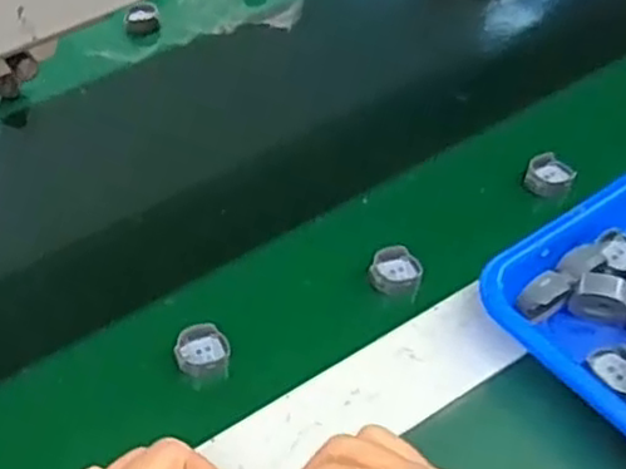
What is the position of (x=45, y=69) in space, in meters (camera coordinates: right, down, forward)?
(-0.259, -0.161, 0.747)

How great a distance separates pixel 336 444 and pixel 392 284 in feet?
0.465

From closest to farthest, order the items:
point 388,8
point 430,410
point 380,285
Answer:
point 430,410 → point 380,285 → point 388,8

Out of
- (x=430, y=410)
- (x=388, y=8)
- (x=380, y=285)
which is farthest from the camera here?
(x=388, y=8)

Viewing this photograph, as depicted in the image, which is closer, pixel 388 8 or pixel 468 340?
pixel 468 340

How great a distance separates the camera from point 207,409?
437mm

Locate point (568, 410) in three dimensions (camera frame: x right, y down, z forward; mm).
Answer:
(123, 87, 422)

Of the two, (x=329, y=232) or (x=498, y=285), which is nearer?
(x=498, y=285)

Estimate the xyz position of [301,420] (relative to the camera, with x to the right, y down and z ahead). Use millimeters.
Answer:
(-7, 93, 406)

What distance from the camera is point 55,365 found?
16.82 inches

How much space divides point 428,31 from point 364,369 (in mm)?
1104

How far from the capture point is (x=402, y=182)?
0.542 metres

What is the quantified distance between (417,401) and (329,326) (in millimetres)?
67

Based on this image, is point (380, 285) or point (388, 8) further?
point (388, 8)

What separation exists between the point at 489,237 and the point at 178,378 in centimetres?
21.2

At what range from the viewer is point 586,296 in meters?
0.444

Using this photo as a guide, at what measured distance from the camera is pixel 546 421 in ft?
1.392

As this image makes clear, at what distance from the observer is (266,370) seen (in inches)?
17.50

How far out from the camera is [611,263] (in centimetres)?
46.7

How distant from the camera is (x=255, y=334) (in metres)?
0.452

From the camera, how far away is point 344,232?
49.9 cm

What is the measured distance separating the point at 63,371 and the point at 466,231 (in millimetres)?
259

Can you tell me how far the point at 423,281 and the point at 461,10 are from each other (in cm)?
103.7
